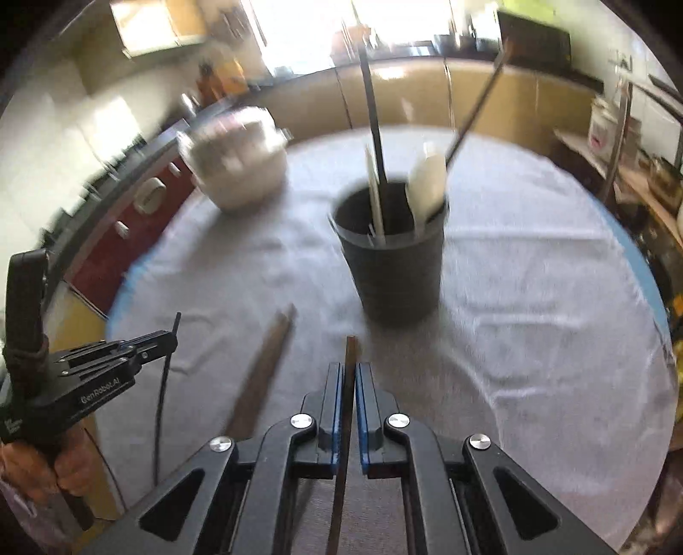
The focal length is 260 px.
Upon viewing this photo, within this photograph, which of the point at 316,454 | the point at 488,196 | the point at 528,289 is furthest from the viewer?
the point at 488,196

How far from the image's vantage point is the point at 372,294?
0.625 feet

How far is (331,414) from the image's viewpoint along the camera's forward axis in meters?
0.081

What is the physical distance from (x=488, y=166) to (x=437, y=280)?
0.930ft

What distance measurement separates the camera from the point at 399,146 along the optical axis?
16.62 inches

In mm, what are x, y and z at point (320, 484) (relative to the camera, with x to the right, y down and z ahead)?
(-19, 133, 156)

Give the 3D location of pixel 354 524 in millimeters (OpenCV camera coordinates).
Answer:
(6, 156, 133)

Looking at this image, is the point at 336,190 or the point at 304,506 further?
the point at 336,190

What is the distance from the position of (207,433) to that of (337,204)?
0.228 metres

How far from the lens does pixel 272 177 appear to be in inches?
15.47

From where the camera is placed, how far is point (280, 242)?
32.2cm

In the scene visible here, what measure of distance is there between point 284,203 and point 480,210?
28.4 centimetres

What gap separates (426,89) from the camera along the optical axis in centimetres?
73.4

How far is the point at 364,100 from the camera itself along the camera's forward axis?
805mm

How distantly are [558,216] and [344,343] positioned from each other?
31.2 centimetres

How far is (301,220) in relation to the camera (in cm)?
34.1

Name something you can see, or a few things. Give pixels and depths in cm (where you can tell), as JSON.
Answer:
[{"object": "table", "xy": [533, 299], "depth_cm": 19.7}, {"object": "brown chopstick", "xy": [350, 348]}, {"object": "black holder", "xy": [396, 273], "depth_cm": 16.6}]

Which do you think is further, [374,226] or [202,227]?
[202,227]
